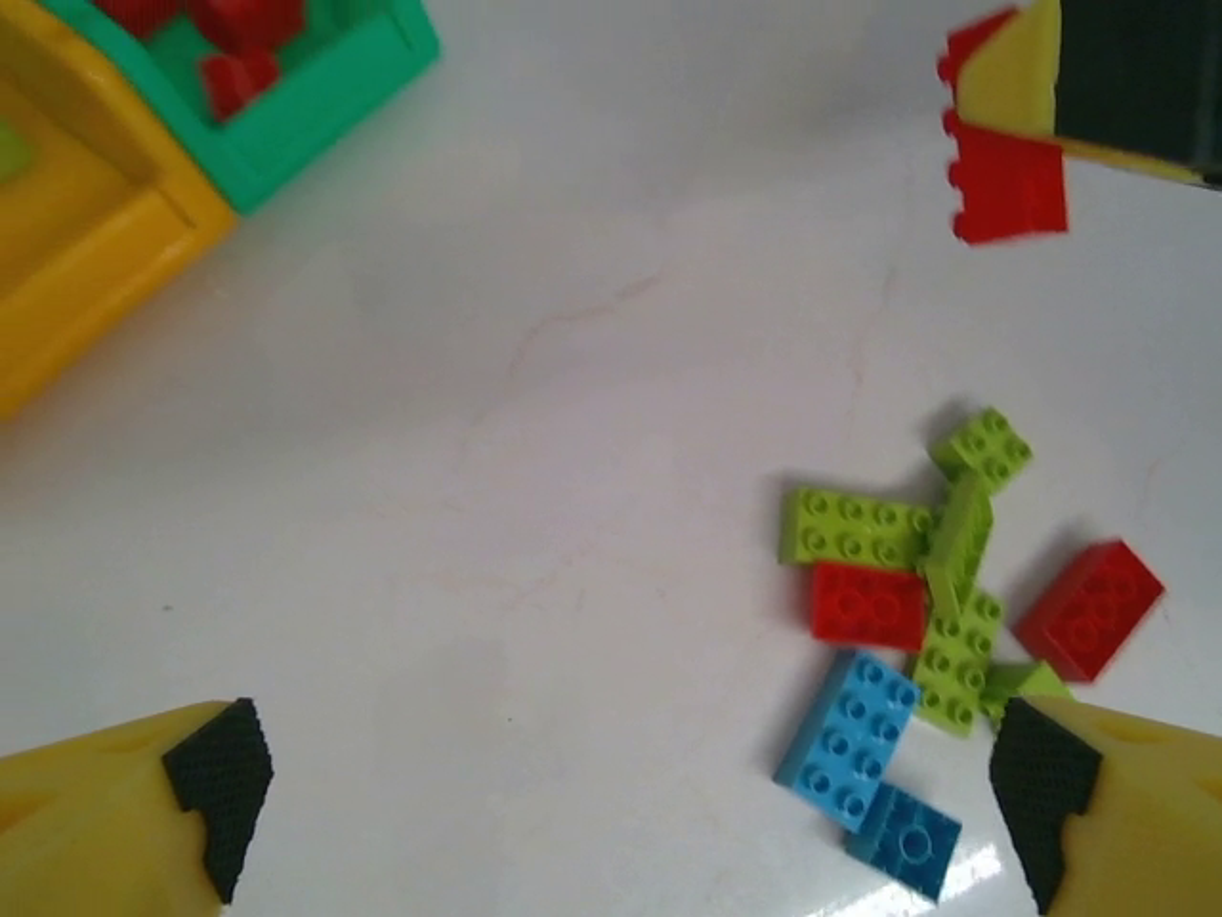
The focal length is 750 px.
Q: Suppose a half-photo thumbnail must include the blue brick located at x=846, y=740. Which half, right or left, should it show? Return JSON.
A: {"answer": "right"}
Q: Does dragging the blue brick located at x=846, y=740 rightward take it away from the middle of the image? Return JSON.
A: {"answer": "yes"}
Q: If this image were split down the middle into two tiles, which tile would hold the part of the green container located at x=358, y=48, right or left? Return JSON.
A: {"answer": "left"}
